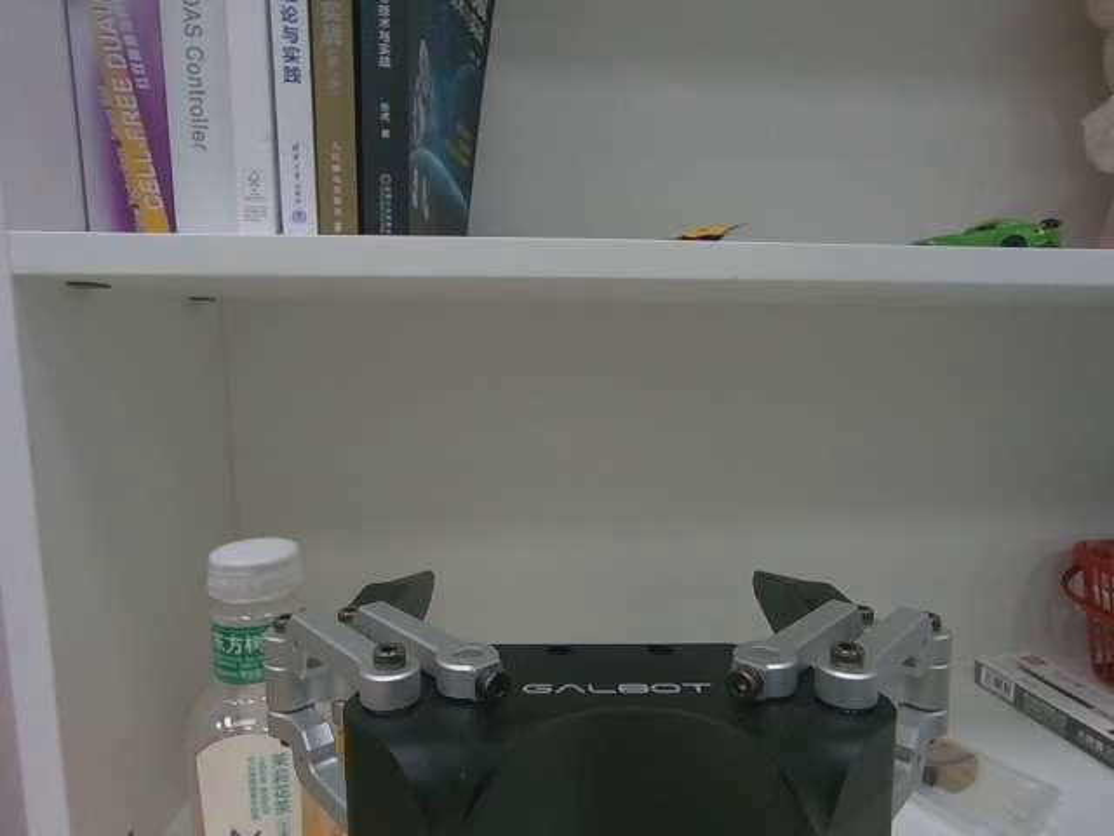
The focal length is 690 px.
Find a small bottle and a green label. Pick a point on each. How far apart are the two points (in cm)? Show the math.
Small bottle: pixel (241, 770), depth ≈ 29.6 cm
Green label: pixel (237, 645), depth ≈ 30.1 cm
Difference across the image ≈ 5.3 cm
Depth difference = 30.1 - 29.6 = 0.5 cm
Straight-line distance = √(difference across the image² + depth difference²) = √(5.3² + 0.5²) = 5.3 cm
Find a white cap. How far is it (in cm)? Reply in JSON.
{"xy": [256, 570], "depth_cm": 30.1}
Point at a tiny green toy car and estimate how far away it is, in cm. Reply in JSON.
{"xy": [1003, 230], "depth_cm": 39.2}
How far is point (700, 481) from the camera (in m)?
0.582
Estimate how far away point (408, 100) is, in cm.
34.7
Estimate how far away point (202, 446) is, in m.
0.480
